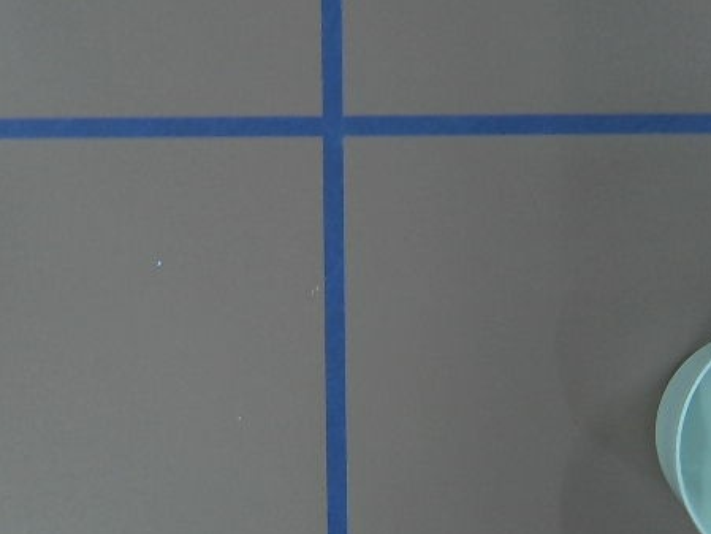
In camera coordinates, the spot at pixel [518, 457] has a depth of 14.4 in.
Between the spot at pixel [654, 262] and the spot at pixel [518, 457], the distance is 4.6 in.
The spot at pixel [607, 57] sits 14.6 in from the camera.
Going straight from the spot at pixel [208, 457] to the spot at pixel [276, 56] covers 7.9 in.
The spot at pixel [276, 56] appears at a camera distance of 14.2 in.
